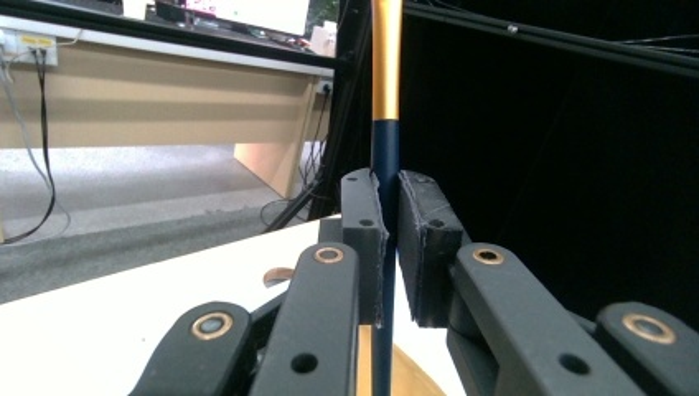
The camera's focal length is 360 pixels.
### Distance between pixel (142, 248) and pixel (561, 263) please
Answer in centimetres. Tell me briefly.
Close to 146.2 cm.

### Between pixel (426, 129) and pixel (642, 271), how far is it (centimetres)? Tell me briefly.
Somewhere around 75.1 cm.

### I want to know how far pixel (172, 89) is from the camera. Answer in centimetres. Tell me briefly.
Roughly 136.1 cm from the viewpoint.

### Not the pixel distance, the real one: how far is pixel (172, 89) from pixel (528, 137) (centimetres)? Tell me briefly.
They're about 126.8 cm apart.

